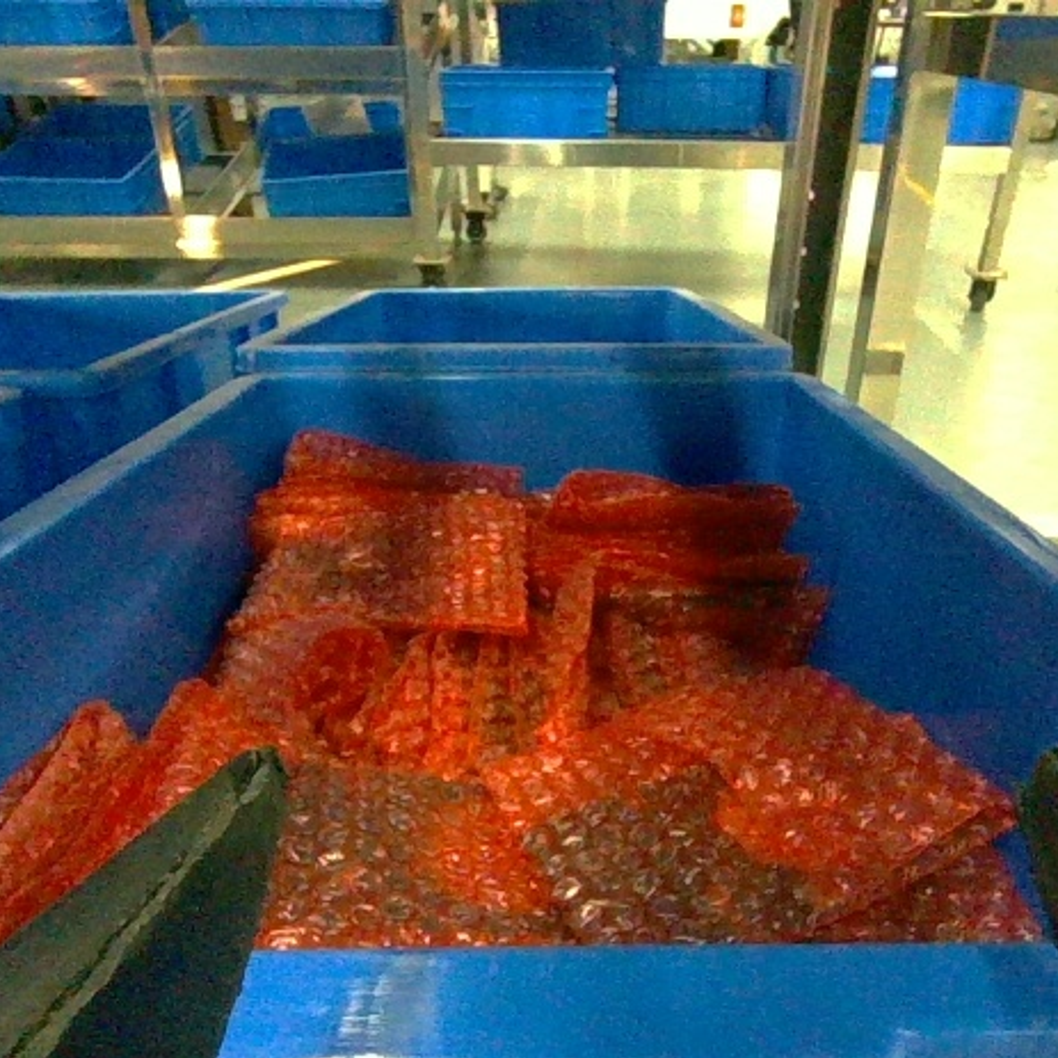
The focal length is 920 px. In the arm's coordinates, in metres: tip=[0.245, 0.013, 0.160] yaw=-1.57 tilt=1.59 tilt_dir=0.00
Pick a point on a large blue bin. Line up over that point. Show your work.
Large blue bin: at (848, 1011)
Where the gripper would land: (627, 1037)
Offset right in the image ≈ 0.031 m
Offset up in the image ≈ 0.004 m
Image right, in the arm's axes = (cos(yaw), sin(yaw)) = (cos(-1.57), sin(-1.57)) = (0.001, -1.000)
Image up, in the arm's axes = (-sin(yaw), cos(yaw)) = (1.000, 0.001)
Move = offset right * image right + offset up * image up = 0.031 * (0.001, -1.000) + 0.004 * (1.000, 0.001) = (0.004, -0.031) m
New position = tip + move = (0.245, 0.013) + (0.004, -0.031) = (0.249, -0.018) m
Length of the move = sqrt(0.004^2 + (-0.031)^2) = 0.031 m
Already lined up (within 0.02 m)? 0.031 >= 0.02, so no
